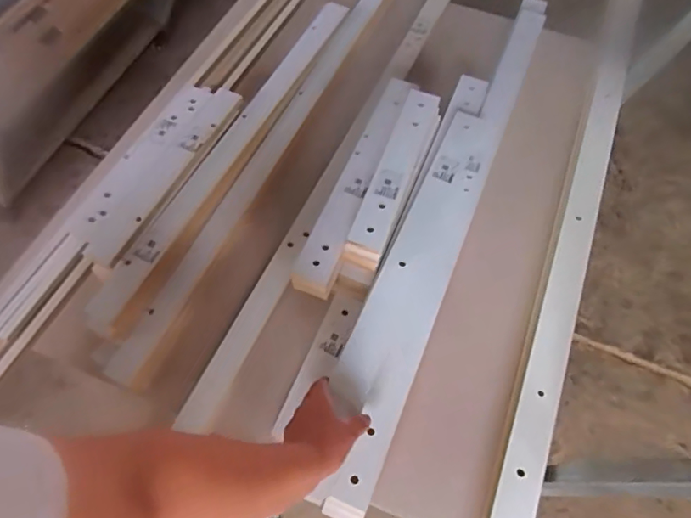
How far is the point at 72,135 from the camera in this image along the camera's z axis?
1.73m

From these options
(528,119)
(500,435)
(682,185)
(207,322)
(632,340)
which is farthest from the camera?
(682,185)

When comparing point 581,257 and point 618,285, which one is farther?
point 618,285

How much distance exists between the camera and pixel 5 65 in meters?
1.31

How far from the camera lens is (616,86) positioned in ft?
3.56

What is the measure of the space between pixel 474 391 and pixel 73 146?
1626 mm

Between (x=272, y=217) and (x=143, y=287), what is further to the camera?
(x=272, y=217)

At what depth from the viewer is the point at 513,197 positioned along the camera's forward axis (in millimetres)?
955

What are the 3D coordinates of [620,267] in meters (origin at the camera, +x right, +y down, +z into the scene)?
(0.865, 0.028, 1.576)

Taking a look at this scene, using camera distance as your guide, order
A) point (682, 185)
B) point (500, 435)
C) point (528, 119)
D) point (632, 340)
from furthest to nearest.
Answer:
point (682, 185) > point (632, 340) > point (528, 119) > point (500, 435)

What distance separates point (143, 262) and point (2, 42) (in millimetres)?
913

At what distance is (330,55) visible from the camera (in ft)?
3.63

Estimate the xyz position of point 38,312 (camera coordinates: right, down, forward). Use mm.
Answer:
(-513, 90, 838)

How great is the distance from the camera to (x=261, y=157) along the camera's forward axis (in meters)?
1.00

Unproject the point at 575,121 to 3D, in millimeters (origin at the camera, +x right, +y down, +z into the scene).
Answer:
(477, -285, 1042)

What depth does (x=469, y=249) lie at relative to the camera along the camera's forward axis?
0.89 m

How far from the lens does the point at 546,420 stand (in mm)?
744

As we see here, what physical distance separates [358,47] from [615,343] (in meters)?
1.09

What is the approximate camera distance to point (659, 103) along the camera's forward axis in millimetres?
1842

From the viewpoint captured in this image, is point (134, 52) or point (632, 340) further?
point (134, 52)

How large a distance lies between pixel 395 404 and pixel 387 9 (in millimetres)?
969

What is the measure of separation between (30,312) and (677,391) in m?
1.61

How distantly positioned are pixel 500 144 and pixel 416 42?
348 millimetres
